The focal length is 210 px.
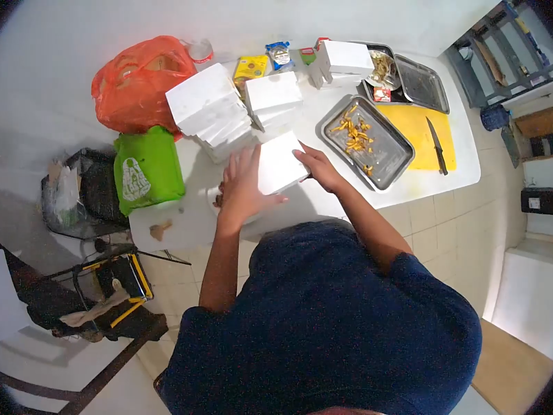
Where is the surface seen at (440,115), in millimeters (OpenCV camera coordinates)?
(823, -458, 754)

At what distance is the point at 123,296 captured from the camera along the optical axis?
104.2 centimetres

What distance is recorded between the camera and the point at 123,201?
645 millimetres

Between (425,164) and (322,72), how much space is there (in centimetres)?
59.3

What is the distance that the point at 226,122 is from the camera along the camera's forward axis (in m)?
0.592

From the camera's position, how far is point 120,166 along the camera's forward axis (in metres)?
0.624

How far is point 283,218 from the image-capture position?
74.7 cm

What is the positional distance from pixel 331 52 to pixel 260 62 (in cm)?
31.6

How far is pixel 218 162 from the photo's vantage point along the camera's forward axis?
2.503 feet

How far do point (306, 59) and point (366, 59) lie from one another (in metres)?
0.297

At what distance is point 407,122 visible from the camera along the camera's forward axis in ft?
2.514

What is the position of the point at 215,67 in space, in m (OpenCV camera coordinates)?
(-0.156, -0.356, 0.440)

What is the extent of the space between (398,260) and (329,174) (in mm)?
252

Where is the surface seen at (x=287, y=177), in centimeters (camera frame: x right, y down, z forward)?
(2.7, -7.1, 50.1)

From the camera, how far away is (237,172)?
485 mm

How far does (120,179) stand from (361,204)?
2.606 ft

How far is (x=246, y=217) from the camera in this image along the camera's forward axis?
0.456 metres
